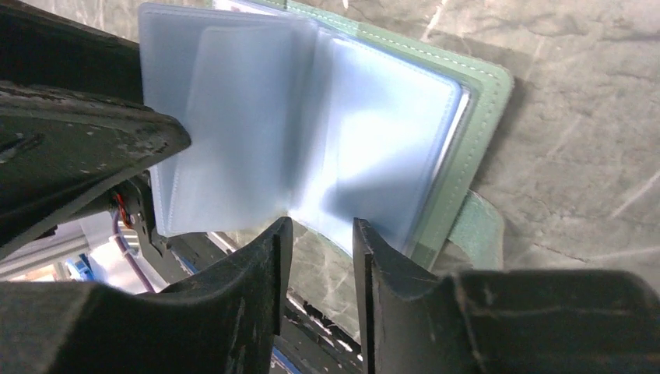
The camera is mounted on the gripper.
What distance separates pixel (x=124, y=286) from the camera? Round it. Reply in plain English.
53cm.
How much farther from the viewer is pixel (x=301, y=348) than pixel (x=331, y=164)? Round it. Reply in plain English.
Around 8cm, I think.
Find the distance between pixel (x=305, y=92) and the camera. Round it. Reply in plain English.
Depth: 14cm.
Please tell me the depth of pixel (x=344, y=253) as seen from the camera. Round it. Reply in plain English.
It's about 17cm away.
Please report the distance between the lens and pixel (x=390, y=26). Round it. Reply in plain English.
Somewhere near 12cm.
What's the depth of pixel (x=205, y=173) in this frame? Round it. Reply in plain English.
Approximately 13cm.
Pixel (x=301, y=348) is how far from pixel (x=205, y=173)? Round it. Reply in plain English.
About 15cm.
